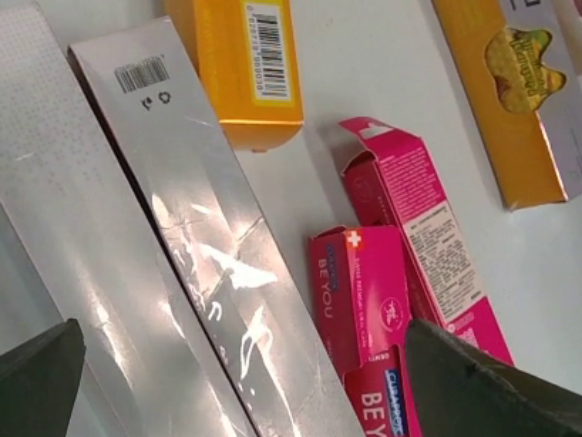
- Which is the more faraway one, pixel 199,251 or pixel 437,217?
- The farther one is pixel 437,217.
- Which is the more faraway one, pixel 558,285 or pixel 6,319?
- The farther one is pixel 558,285.
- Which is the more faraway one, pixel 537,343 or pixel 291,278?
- The farther one is pixel 537,343.
